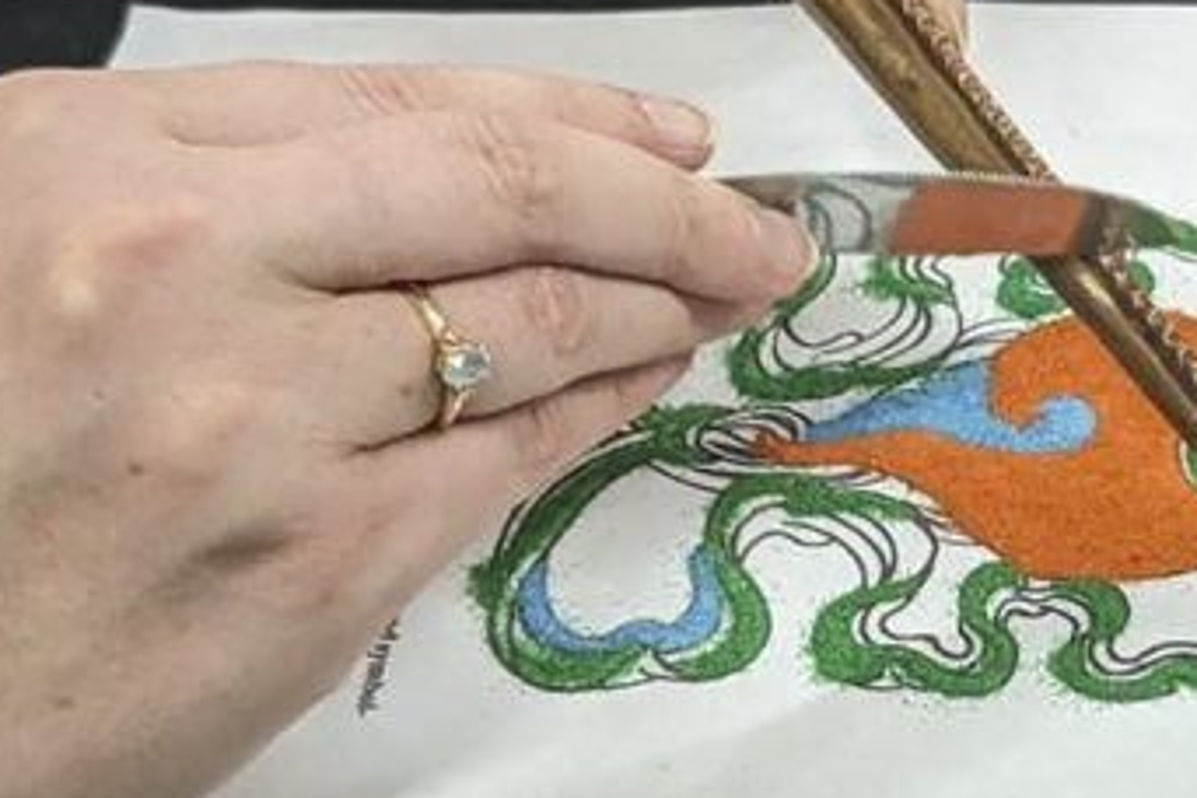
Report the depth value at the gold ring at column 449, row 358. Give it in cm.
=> roughly 58.6 centimetres
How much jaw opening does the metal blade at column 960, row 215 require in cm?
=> roughly 1.1 centimetres
